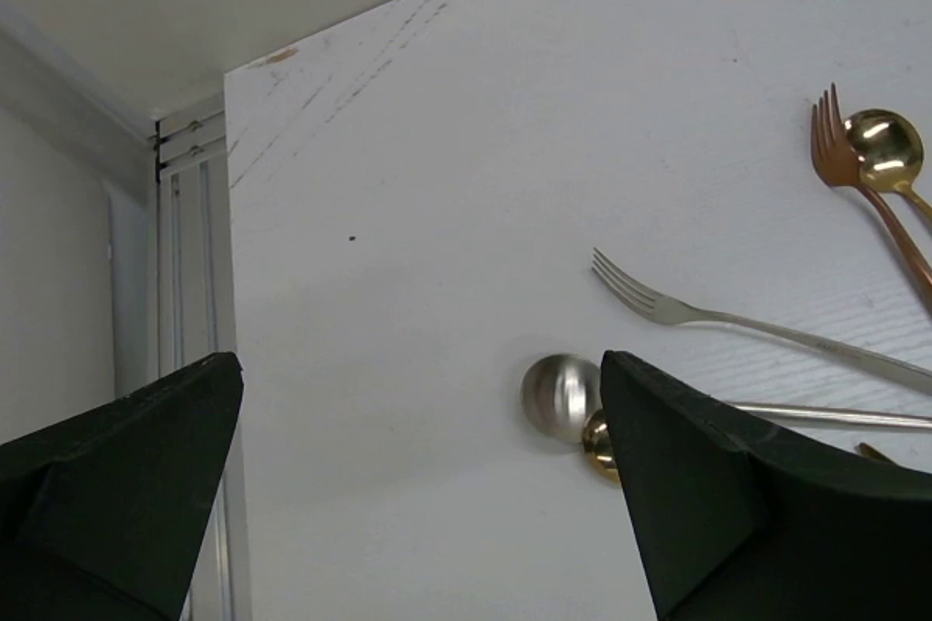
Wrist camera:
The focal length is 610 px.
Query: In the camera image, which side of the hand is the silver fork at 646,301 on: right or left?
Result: right
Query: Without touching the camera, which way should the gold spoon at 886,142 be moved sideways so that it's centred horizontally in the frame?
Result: left
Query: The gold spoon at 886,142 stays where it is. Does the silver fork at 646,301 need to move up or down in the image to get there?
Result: up
